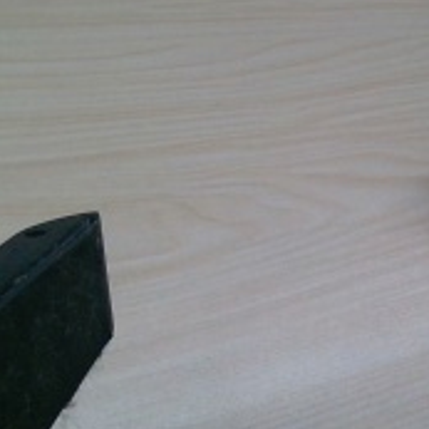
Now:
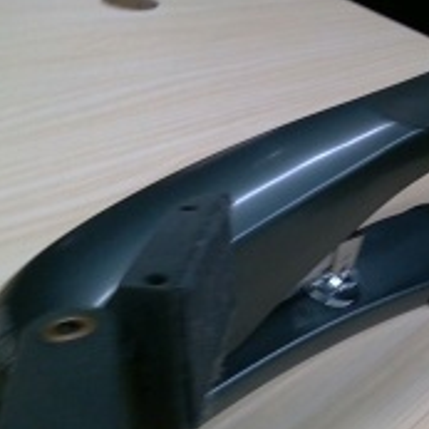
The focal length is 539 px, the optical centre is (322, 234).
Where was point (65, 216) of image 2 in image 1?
out of view
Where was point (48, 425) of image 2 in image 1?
on the gripper
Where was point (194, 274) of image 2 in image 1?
on the gripper
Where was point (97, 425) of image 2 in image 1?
on the gripper
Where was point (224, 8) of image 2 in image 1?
out of view
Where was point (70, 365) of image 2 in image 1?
on the gripper
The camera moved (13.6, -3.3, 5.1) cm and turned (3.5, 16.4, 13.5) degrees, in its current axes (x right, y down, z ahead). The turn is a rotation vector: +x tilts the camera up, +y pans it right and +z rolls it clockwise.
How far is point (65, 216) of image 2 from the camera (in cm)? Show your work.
In image 1: out of view, so can't triangulate
Depth ≈ 24.7 cm
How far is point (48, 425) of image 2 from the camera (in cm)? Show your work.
In image 1: it moves with the camera, so can't triangulate
Depth ≈ 5.6 cm
